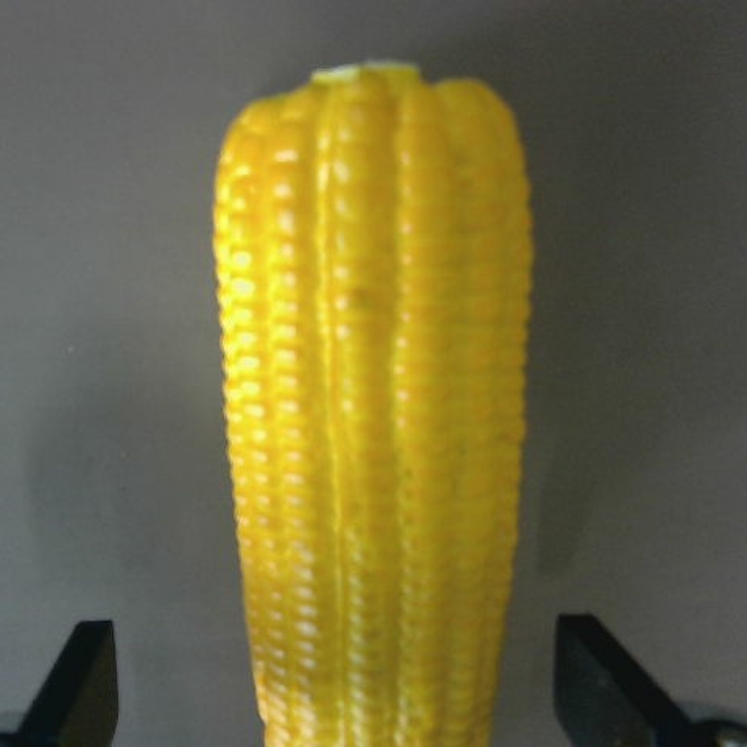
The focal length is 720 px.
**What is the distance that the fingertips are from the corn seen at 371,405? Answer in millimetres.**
approximately 79 mm

